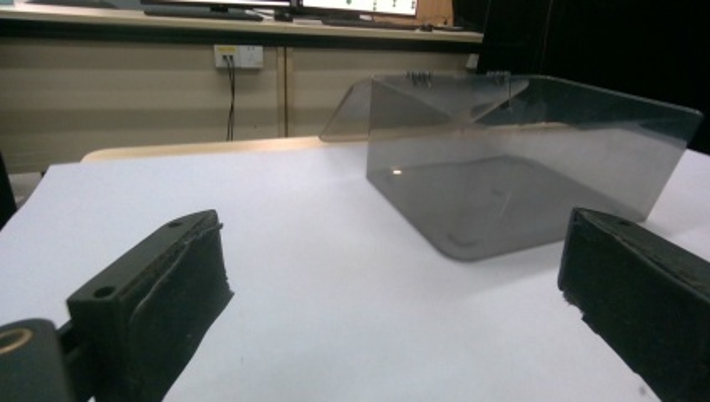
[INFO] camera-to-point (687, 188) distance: 40.6cm.
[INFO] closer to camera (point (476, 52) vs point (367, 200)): Point (367, 200).
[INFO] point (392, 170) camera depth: 31.5cm.
